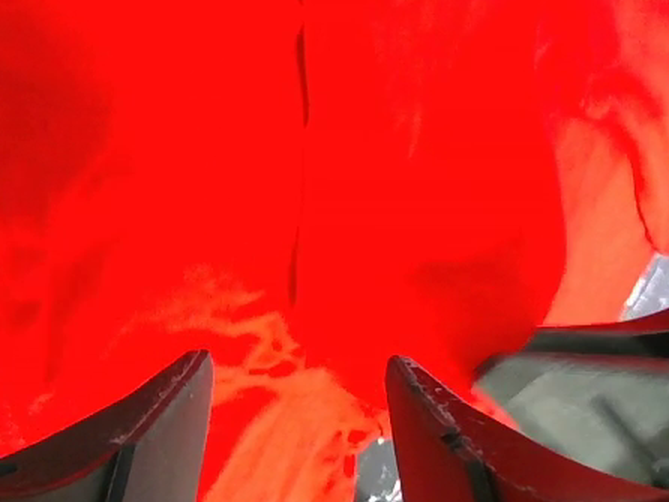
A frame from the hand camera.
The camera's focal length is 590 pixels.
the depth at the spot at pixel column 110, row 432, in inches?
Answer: About 3.4 inches.
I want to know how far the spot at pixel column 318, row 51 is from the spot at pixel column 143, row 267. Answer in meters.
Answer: About 0.078 meters.
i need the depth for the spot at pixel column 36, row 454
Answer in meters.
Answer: About 0.077 meters.
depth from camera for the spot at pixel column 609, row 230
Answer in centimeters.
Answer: About 43.5 centimeters.
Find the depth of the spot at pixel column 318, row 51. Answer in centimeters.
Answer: About 16.9 centimeters.
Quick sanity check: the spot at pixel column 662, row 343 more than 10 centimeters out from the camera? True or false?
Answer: True.
